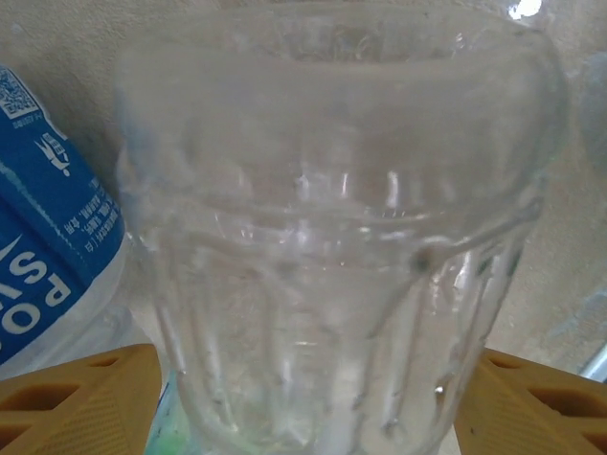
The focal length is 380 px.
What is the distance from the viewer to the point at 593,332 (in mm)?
119

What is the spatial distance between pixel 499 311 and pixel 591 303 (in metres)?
0.025

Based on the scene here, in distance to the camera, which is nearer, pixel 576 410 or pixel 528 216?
pixel 576 410

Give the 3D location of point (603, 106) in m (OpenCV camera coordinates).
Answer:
(0.066, -0.026, 0.082)

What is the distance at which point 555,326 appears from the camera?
0.390ft

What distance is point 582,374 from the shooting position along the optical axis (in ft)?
0.427

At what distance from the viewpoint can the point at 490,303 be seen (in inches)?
4.59

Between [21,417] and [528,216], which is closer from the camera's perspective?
[21,417]

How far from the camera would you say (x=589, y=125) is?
0.085 meters

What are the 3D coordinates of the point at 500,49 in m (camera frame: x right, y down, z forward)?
(0.042, -0.038, 0.081)

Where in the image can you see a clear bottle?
[331,238]

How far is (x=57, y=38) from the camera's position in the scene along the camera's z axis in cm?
8.7

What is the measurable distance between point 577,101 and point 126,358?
113 mm

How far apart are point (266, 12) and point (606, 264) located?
0.110 metres

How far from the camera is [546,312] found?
116 mm

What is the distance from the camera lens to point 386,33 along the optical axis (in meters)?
0.080

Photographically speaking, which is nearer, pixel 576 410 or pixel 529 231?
pixel 576 410
